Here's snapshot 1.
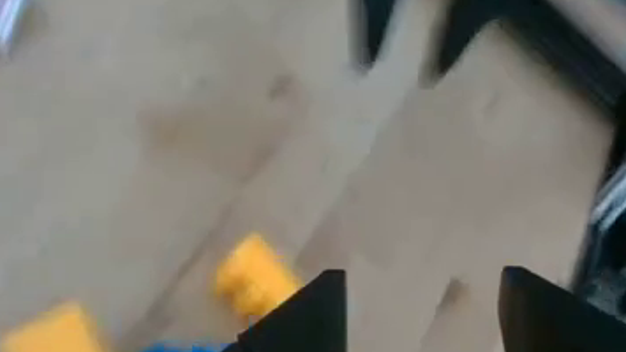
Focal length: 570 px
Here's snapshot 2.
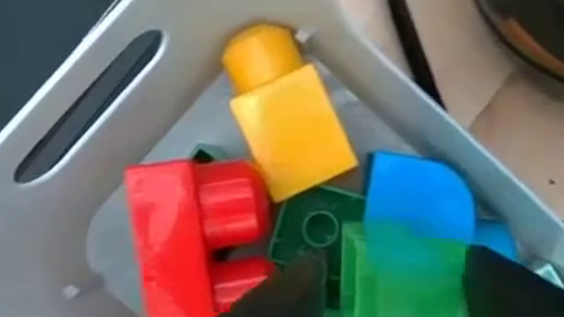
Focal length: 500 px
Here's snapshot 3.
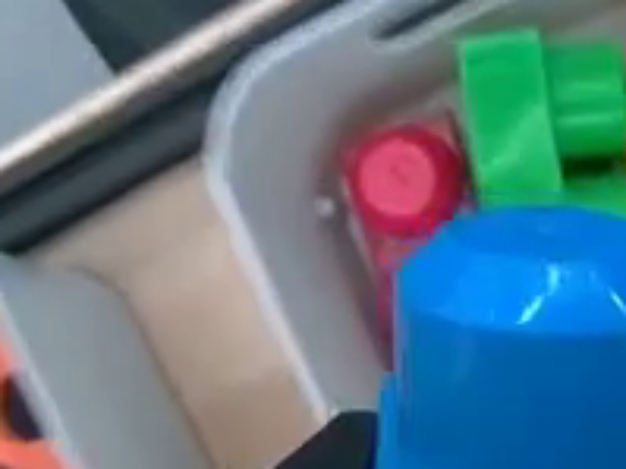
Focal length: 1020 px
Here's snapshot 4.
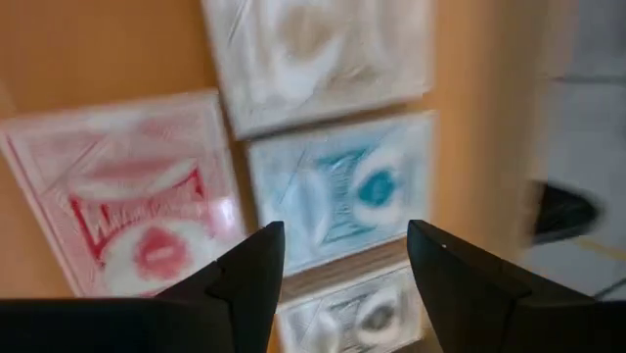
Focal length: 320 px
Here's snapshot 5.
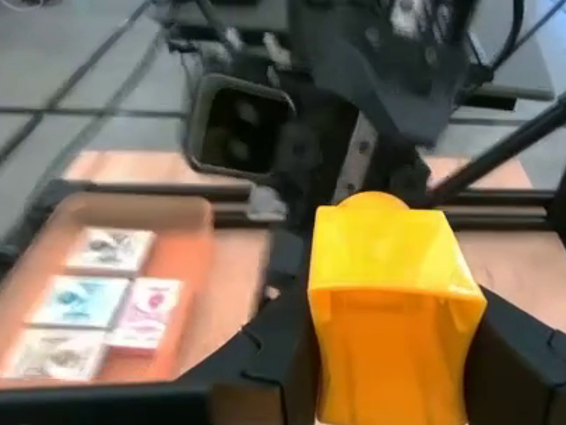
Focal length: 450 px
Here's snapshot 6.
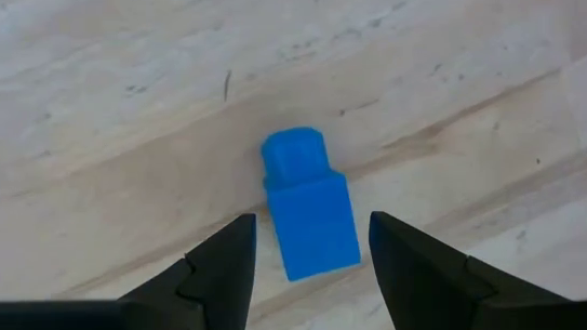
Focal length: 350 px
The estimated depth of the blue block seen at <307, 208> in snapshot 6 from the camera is 14.5 centimeters.
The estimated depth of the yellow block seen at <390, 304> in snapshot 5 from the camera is 8.1 centimeters.
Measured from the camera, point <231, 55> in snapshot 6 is 15.9 centimeters away.
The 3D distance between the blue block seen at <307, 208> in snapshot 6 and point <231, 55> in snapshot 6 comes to 7.7 centimeters.
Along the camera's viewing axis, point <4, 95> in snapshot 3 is 122.4 centimeters out.
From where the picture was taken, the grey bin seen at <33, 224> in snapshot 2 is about 16.5 centimeters away.
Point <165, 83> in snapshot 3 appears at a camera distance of 28.5 centimeters.
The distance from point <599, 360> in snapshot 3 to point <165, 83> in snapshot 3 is 22.3 centimeters.
